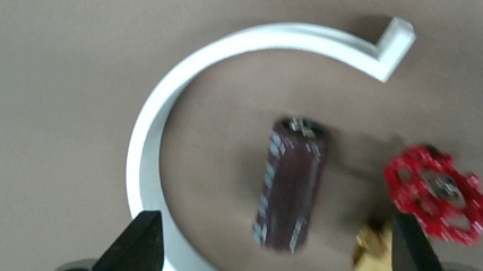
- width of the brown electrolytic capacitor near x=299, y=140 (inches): 1.0
